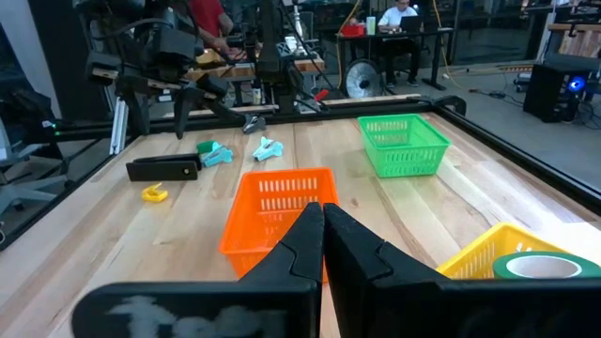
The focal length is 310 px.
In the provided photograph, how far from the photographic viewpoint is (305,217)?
9.2 centimetres

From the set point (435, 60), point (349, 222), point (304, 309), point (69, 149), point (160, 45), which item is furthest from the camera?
point (435, 60)

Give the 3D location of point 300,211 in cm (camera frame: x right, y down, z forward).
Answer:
(0.0, 5.4, 39.4)

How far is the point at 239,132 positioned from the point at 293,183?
34.9cm

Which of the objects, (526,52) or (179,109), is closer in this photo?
(179,109)

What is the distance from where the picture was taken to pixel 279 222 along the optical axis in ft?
1.26

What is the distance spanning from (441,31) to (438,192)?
135.35 inches

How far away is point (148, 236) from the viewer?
0.38 meters

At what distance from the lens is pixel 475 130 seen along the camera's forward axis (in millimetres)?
595

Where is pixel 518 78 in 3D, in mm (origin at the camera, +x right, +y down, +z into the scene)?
(2389, -999, 3299)

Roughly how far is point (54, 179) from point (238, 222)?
253.0 cm

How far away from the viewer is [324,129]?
26.72 inches

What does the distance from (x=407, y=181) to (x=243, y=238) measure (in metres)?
0.27

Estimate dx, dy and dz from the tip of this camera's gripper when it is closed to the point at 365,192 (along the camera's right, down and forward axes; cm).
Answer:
(8.3, 1.4, 32.7)

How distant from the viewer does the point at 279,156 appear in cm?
56.6

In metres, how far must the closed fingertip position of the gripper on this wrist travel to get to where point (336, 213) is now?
0.01

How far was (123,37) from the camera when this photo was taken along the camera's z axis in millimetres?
378

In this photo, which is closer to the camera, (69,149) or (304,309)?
(304,309)

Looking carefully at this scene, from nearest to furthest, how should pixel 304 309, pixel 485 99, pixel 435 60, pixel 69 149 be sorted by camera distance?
pixel 304 309 → pixel 69 149 → pixel 485 99 → pixel 435 60

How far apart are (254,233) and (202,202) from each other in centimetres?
12.4

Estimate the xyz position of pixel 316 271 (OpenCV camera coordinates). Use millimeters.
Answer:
(3, 21, 62)

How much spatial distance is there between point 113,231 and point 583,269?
47.0 cm

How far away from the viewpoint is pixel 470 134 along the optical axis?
0.60 metres

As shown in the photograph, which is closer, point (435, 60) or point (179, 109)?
point (179, 109)

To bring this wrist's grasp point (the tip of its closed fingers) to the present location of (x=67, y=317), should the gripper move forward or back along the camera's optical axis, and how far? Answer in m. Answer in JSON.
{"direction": "forward", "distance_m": 0.172}

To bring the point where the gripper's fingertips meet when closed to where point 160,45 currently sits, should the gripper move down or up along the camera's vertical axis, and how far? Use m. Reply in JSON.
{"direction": "up", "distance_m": 0.173}

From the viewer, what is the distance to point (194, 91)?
17.69 inches
